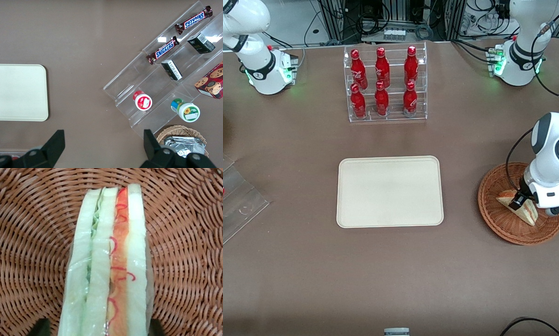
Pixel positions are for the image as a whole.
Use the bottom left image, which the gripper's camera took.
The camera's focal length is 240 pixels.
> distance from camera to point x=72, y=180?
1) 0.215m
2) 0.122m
1
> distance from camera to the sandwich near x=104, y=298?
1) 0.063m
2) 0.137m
2
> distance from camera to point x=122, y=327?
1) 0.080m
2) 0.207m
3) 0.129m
3
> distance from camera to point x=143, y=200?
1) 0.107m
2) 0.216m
2
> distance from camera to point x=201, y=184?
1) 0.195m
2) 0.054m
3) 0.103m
1
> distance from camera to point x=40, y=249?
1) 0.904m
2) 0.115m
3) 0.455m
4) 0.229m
4
